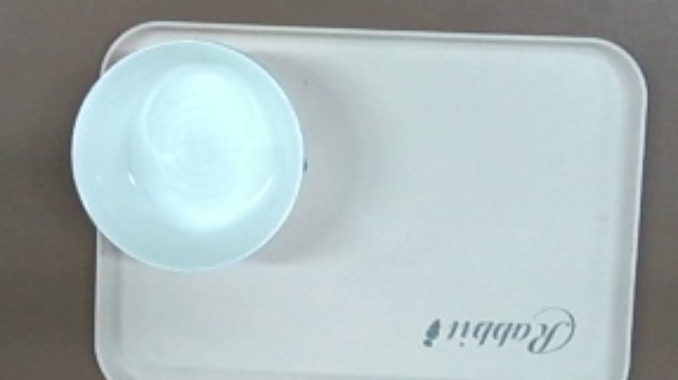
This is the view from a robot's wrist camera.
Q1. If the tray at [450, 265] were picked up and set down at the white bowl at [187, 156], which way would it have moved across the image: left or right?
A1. Left.

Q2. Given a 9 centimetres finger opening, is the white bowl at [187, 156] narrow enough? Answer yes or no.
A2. No.

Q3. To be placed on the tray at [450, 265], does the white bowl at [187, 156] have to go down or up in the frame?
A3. Down.

